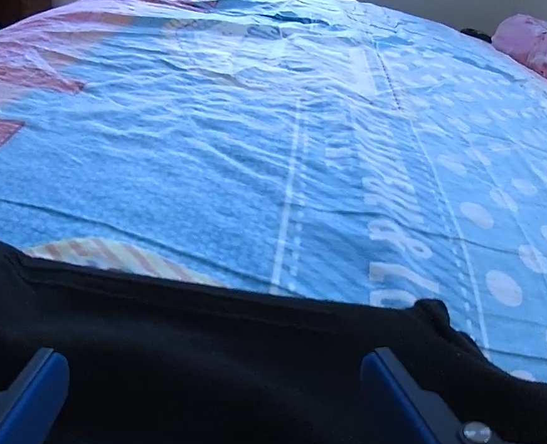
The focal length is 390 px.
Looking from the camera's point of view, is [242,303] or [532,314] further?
[532,314]

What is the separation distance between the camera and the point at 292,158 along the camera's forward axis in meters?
0.268

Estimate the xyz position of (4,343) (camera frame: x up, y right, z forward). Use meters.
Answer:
(-0.038, -0.084, 0.096)

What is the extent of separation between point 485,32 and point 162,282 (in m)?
2.464

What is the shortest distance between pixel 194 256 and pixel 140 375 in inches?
3.10

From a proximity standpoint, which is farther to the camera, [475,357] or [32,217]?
[32,217]

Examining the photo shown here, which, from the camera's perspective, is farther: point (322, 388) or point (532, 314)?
point (532, 314)

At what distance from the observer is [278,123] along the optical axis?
307 mm

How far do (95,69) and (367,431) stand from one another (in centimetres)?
39.6

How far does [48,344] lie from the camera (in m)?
0.103

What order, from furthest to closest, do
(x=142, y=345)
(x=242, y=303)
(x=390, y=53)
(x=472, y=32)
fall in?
(x=472, y=32)
(x=390, y=53)
(x=242, y=303)
(x=142, y=345)

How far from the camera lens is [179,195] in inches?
8.34

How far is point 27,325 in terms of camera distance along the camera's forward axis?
0.106 meters

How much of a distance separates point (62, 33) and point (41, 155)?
0.296 metres

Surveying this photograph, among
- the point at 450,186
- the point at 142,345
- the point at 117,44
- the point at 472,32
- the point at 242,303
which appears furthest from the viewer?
the point at 472,32

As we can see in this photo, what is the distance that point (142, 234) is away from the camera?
0.597 ft

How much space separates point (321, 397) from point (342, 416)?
10 millimetres

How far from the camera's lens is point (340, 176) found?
260mm

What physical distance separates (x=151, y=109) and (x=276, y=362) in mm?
239

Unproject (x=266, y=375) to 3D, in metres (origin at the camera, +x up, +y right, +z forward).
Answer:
(-0.051, -0.001, 0.120)

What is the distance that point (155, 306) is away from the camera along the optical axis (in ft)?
0.430

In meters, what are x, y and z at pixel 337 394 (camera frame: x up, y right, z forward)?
(-0.058, 0.024, 0.122)

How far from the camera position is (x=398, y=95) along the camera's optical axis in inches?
16.50
